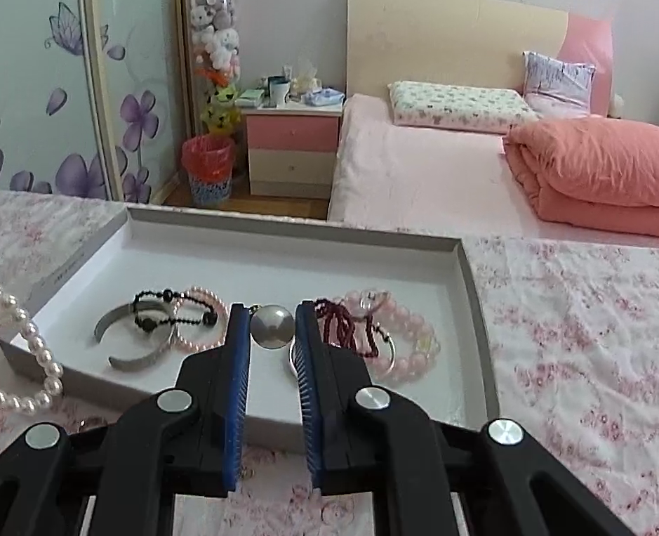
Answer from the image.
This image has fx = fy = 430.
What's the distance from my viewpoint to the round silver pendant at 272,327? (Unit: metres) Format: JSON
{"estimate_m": 0.13}
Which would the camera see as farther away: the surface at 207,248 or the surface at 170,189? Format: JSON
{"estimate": "surface at 170,189"}
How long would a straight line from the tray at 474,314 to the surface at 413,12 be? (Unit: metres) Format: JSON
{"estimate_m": 1.99}
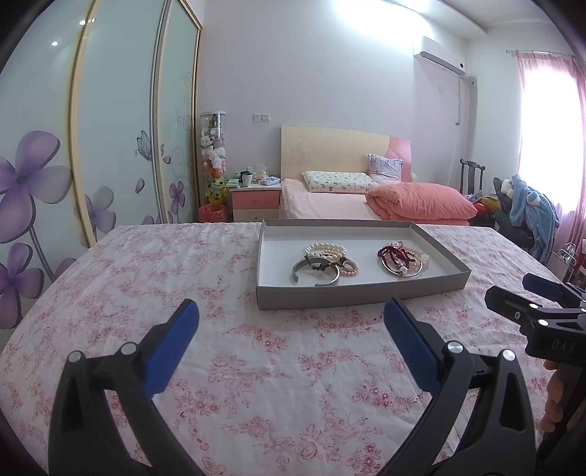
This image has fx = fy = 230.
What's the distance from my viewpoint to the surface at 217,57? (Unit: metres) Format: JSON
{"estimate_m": 1.65}
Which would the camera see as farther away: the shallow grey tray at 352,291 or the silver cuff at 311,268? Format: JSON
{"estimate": "silver cuff"}
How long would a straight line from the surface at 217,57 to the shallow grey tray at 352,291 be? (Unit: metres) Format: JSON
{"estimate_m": 2.51}
